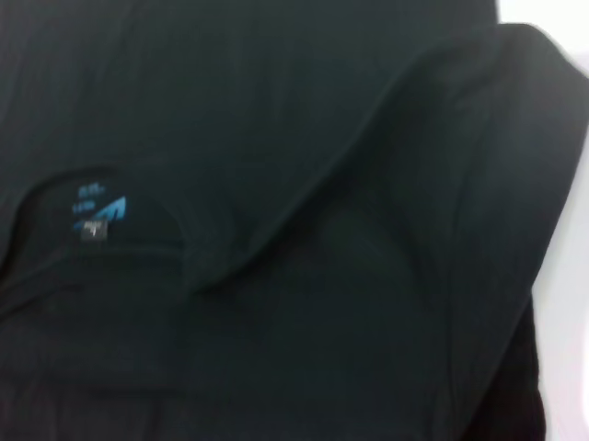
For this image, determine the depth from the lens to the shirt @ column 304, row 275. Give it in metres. 0.278 metres.
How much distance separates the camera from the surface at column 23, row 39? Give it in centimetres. 44.5 centimetres.
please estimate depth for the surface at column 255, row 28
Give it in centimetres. 36.2 centimetres.
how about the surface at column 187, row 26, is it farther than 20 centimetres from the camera Yes.
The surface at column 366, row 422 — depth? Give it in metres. 0.238 metres.
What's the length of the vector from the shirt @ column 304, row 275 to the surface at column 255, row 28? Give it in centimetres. 17.6 centimetres.
